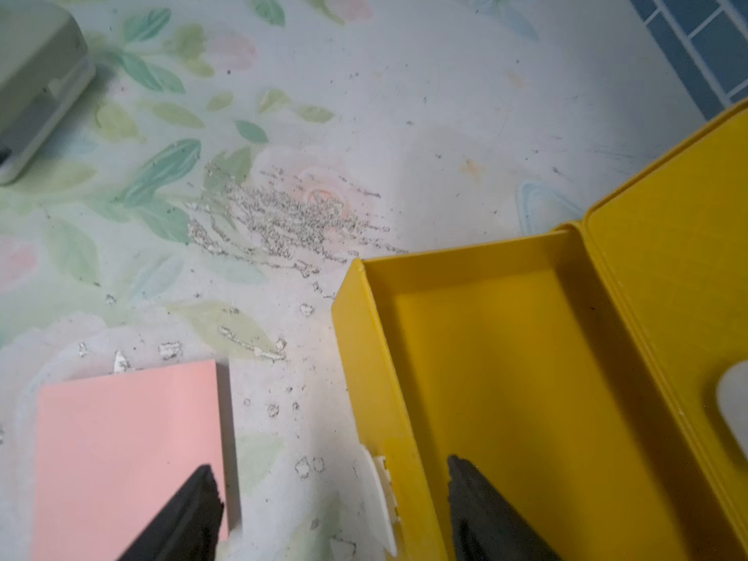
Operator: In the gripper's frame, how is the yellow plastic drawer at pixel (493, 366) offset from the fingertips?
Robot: right by 10.4 cm, down by 5.1 cm, forward by 10.7 cm
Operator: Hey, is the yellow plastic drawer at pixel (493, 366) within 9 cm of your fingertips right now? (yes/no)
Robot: no
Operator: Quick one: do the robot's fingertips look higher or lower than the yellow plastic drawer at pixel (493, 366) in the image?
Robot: lower
